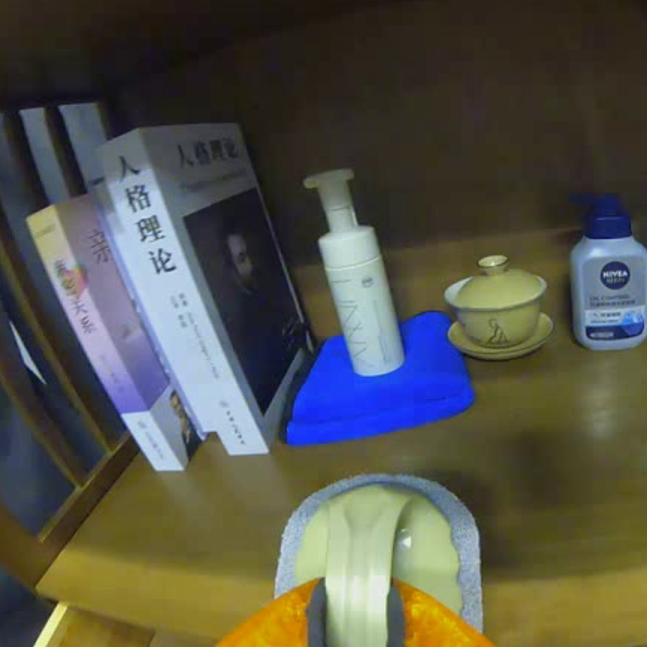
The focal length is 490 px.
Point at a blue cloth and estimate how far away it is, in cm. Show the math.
Pixel: (350, 407)
Edges: (294, 404), (462, 357)
Apparent size = √((462 − 294)² + (404 − 357)²) = 174 px
Physical size ≈ 12.9 cm
Depth = focal length × physical size / apparent size = 490 × 12.9 / 174 = 36.3 cm
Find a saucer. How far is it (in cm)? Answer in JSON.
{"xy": [469, 347], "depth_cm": 38.2}
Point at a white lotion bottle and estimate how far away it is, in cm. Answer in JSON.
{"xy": [350, 250], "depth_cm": 33.2}
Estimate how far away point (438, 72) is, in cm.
31.8
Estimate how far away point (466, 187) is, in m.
0.379
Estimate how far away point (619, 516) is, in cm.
22.0
